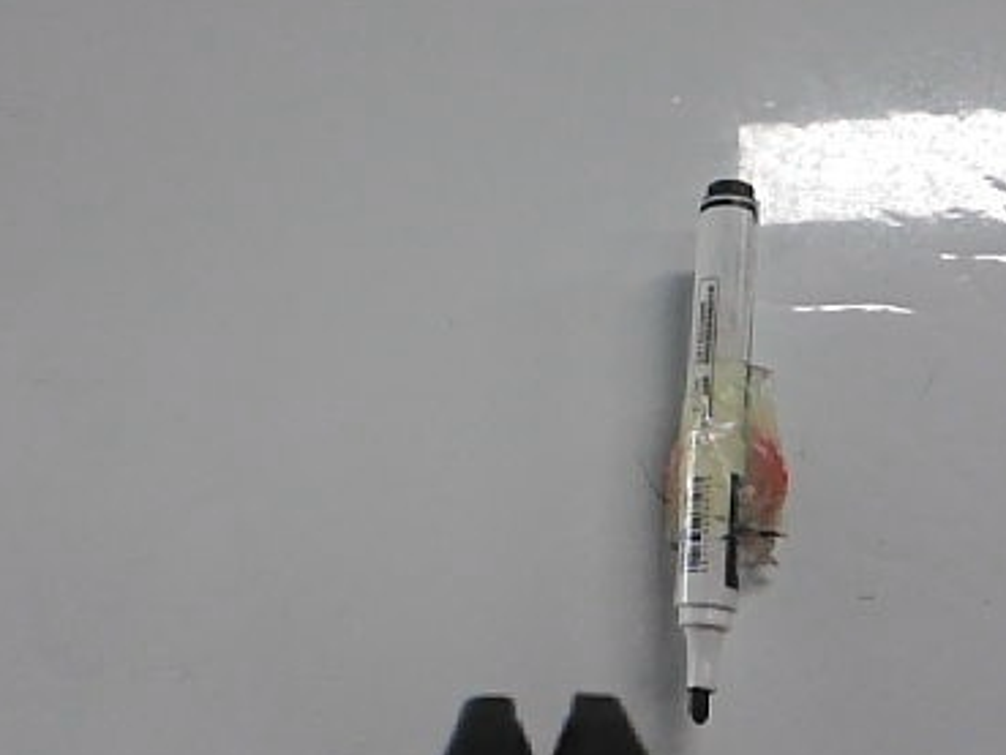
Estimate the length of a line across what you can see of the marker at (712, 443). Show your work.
Actual size ≈ 13.9 cm
Edges: (697, 720), (728, 182)
Apparent size = sqrt((728 - 697)^2 + (720 - 182)^2) = 539 px
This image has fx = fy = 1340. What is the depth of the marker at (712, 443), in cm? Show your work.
Depth = focal length * actual size / apparent size = 1340 * 13.9 / 539 = 34.6 cm
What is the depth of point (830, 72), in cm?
39.5
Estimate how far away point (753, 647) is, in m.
0.330
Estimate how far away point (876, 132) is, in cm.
38.6
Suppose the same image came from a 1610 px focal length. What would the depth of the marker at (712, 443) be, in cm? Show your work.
Depth = focal length * actual size / apparent size = 1610 * 13.9 / 539 = 41.5 cm
